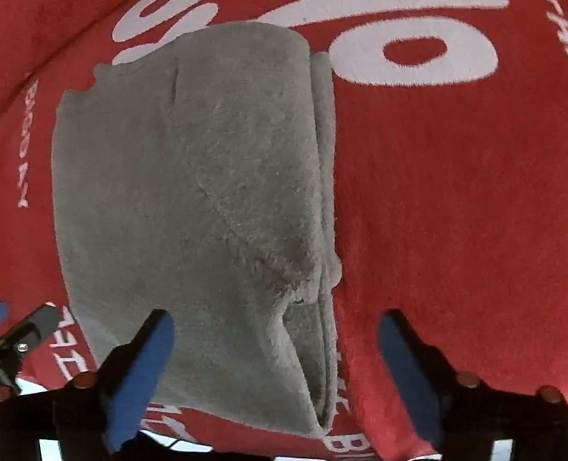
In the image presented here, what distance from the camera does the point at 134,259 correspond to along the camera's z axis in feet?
0.64

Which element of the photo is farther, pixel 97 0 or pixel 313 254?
pixel 97 0

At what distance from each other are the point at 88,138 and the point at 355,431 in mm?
316

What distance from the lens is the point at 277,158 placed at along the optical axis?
0.548 ft

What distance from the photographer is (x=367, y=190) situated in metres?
0.20

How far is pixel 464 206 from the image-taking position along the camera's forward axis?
0.588ft

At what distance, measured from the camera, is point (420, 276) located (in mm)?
189

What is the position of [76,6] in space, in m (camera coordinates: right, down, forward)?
(-0.227, -0.248, 0.236)

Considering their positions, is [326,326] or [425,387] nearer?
[425,387]

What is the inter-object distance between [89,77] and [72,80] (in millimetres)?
40

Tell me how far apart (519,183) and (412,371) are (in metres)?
0.16

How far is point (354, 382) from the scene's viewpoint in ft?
0.66

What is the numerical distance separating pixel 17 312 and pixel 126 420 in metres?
0.47

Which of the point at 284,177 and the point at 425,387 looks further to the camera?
the point at 284,177

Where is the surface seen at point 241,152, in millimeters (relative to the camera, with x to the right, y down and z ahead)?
(-23, -42, 169)

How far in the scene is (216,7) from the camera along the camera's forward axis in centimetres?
23.1

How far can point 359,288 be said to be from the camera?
200 millimetres

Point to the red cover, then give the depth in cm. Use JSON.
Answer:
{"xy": [494, 187], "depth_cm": 17.3}

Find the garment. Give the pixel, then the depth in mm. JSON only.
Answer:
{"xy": [198, 197], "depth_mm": 180}
